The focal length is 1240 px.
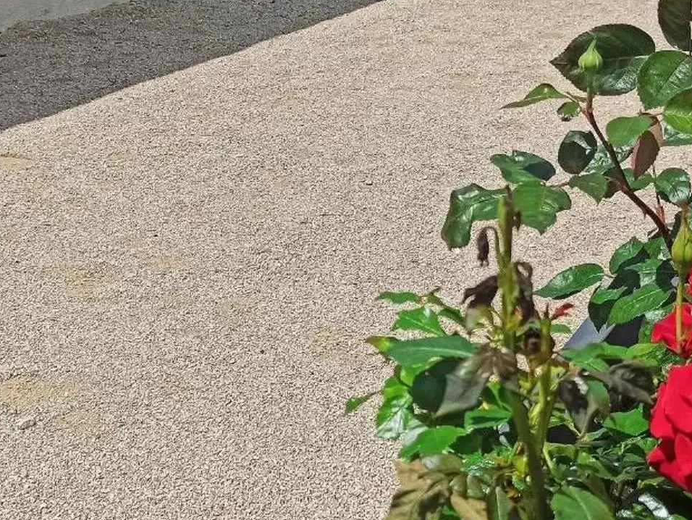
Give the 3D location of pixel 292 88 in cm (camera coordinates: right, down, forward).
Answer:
(-23, -72, 515)

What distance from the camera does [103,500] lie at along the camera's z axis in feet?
7.52

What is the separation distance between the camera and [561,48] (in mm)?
6050

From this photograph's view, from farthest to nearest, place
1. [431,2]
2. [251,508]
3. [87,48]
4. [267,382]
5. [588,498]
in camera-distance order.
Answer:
[431,2]
[87,48]
[267,382]
[251,508]
[588,498]

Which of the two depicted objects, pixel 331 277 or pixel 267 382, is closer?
pixel 267 382

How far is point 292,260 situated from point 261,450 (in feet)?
3.20

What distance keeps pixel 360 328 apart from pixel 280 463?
0.63m

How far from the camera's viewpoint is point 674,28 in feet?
4.44

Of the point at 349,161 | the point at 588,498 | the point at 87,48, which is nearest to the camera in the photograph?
the point at 588,498

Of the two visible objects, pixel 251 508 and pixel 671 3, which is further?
pixel 251 508

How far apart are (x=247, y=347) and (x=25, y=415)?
543mm

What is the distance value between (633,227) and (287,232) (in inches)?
42.0

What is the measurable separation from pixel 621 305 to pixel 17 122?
3.60 metres

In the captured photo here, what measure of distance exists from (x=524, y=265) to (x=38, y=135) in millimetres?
3668

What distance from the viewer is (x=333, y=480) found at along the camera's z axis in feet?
7.85

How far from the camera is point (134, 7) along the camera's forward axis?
263 inches

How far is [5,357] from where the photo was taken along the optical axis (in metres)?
2.79

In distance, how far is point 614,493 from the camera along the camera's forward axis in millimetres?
1127

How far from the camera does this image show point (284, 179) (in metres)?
4.03

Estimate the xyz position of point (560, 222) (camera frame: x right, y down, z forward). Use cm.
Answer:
(66, -12, 379)

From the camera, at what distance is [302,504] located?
2.31m

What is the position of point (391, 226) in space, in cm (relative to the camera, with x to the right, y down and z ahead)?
(13, -10, 366)

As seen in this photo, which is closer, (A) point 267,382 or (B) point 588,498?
(B) point 588,498
